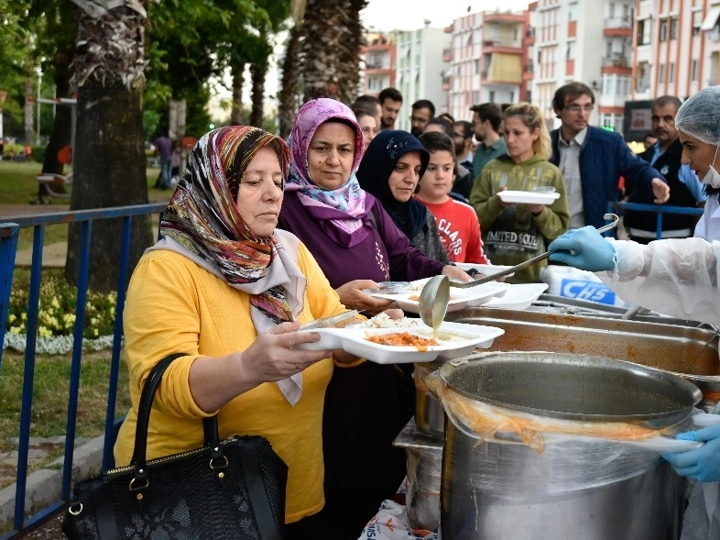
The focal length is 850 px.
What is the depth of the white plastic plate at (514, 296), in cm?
318.9
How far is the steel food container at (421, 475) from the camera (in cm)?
218.6
